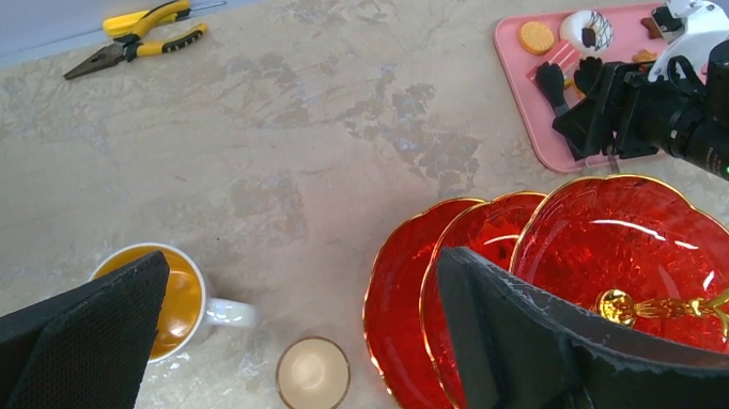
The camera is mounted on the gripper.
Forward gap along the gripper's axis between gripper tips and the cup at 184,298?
0.127 meters
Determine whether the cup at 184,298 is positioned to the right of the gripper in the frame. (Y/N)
N
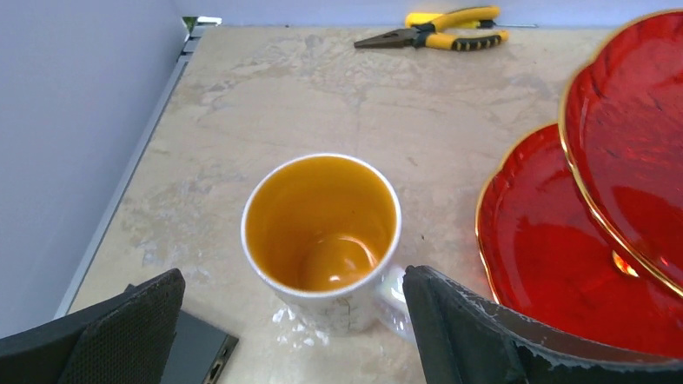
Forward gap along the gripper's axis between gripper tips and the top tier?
0.091 meters
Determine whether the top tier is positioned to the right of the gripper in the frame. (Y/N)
Y
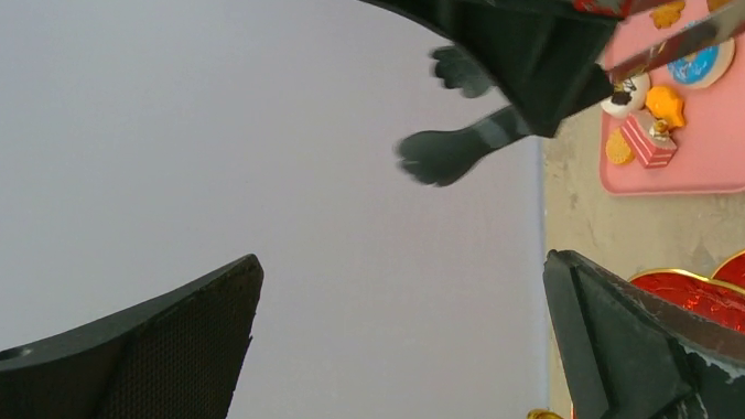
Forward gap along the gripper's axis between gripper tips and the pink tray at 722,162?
0.252 meters
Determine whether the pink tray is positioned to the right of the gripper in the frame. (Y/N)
Y
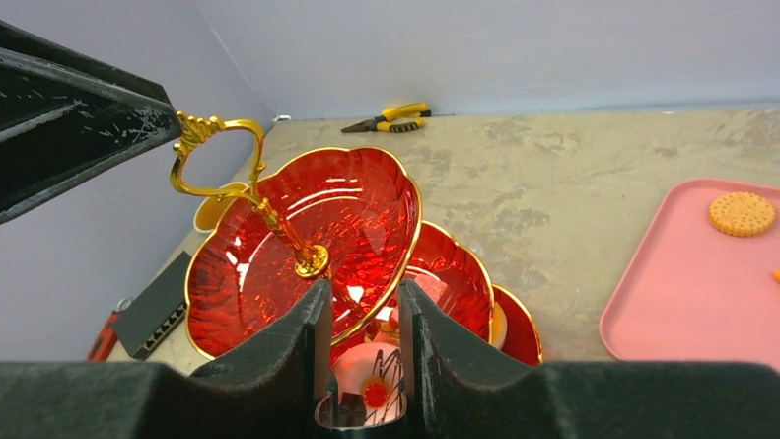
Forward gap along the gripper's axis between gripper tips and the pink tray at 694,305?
0.106 meters
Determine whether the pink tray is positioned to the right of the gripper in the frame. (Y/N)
Y
